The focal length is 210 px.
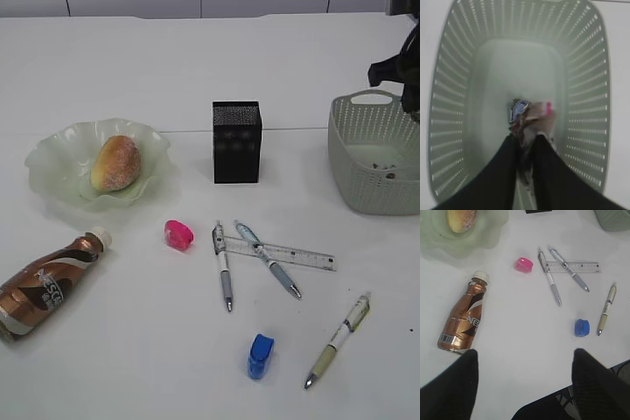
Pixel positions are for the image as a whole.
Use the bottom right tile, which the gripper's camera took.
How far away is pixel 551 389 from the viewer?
47.5 cm

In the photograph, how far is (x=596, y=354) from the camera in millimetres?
519

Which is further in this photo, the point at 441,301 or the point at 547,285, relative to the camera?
the point at 547,285

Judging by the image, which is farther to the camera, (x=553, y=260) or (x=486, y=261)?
(x=553, y=260)

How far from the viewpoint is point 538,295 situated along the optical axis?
0.498m

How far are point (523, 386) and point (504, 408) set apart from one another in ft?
0.181

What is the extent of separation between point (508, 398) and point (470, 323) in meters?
0.177

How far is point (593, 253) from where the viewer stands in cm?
55.9

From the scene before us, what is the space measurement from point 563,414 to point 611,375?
0.828m

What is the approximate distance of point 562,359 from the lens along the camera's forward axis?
19.39 inches

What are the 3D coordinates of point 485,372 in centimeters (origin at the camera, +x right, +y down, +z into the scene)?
(-7.9, 11.6, 44.1)

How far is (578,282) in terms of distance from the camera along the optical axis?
0.528 meters

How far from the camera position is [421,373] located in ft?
1.336

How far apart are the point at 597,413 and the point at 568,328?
427 mm

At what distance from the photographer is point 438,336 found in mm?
425

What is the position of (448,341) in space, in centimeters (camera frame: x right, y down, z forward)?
(-13.4, 4.6, 37.6)

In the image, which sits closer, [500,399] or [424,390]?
[424,390]
